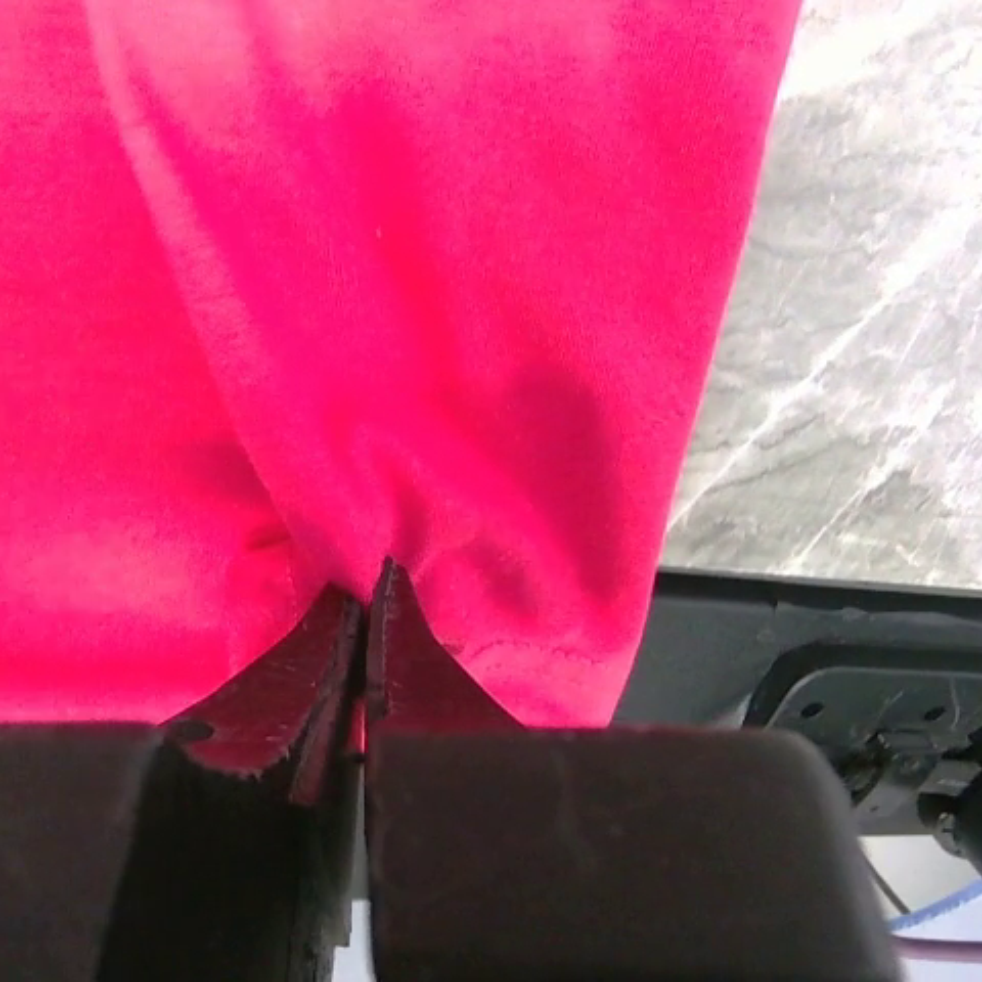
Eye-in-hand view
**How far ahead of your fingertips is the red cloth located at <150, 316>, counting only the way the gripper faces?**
Estimated 2.4 cm.

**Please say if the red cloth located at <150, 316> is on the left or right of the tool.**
Confirmed: left.

